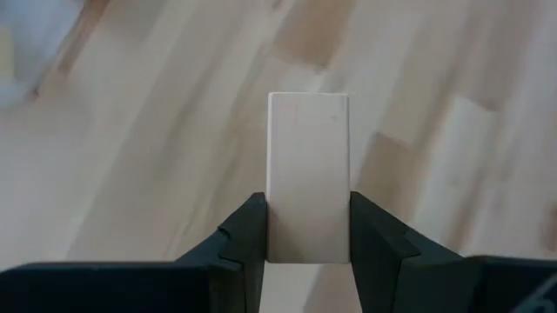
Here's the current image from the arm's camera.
Could you estimate how much farther the point at (542, 171) is from the camera than the point at (270, 219)? No need to be exact. 10cm
Could you estimate how much farther the point at (483, 168) is from the camera than the point at (145, 101)? No need to be exact. 3cm
I want to know how far the point at (483, 168) is from the point at (542, 171). No need to be exact. 5cm
From this vantage point, how far off is the point at (182, 83)? No need to be exact. 16cm
